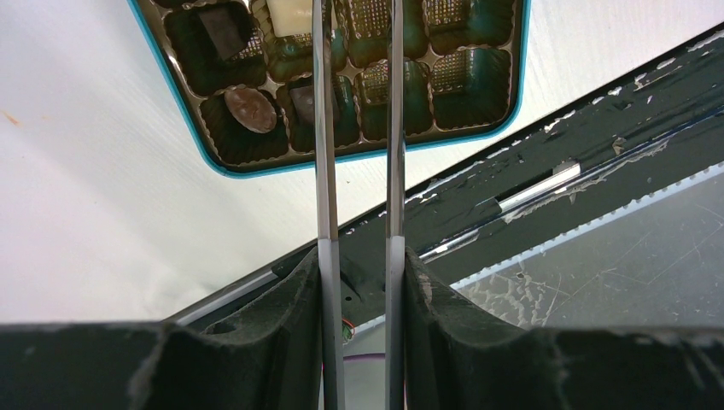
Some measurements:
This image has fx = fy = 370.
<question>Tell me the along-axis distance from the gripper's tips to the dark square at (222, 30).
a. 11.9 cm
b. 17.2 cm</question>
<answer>a</answer>
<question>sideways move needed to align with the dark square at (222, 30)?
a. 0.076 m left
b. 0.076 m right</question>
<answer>a</answer>
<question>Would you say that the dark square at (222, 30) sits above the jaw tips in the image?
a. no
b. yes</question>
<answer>b</answer>
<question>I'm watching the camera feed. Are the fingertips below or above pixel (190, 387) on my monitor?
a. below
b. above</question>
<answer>b</answer>
